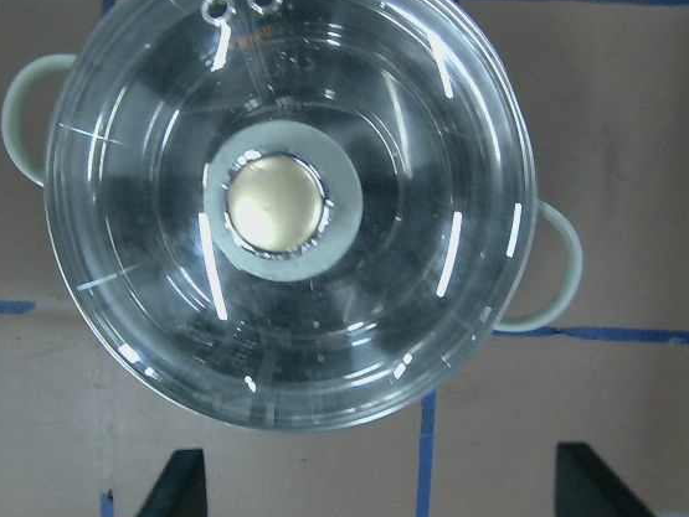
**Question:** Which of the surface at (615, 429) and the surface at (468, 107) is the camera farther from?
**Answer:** the surface at (615, 429)

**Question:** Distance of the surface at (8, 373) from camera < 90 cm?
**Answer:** yep

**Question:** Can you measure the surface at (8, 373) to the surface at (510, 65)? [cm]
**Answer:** 43.8 cm

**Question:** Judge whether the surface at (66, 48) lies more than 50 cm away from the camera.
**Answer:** nope

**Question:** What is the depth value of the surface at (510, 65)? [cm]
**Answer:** 40.1 cm

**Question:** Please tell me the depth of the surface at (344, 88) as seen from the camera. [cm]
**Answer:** 36.4 cm

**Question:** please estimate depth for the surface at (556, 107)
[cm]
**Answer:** 40.5 cm

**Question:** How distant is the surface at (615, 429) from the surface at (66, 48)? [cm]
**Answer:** 49.1 cm

